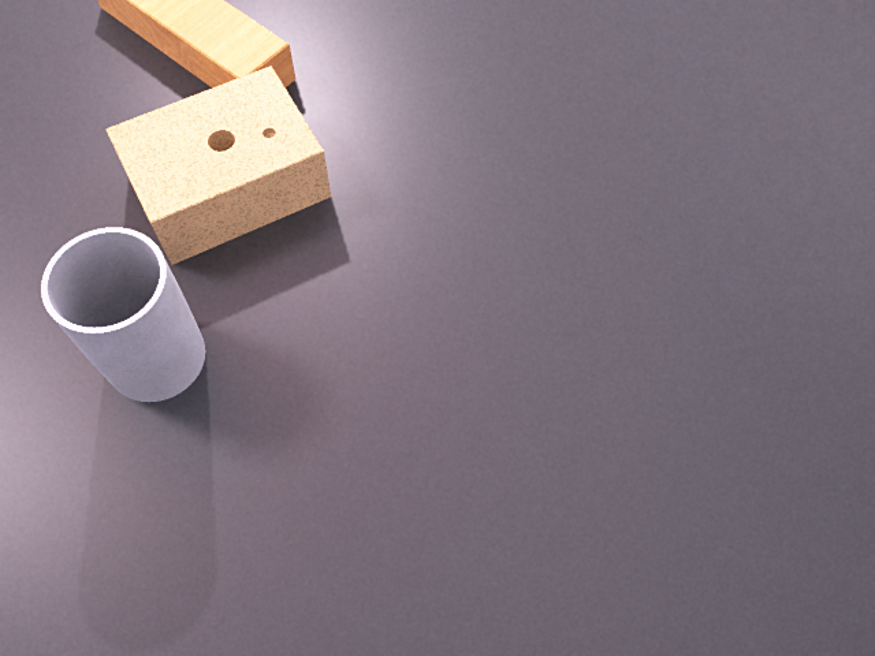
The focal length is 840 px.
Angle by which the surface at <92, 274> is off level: 90°
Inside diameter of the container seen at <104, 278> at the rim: 4 cm
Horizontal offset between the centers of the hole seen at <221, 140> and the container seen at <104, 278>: 9 cm
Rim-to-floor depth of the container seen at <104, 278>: 6 cm
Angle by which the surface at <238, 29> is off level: 0°
